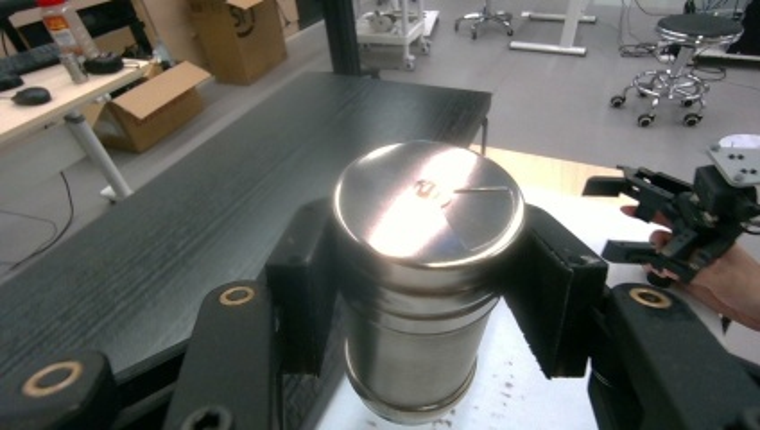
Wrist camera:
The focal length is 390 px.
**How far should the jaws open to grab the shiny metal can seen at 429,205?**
approximately 3.5 centimetres

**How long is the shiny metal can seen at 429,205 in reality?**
approximately 7.3 centimetres

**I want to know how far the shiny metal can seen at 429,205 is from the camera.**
approximately 8.1 centimetres

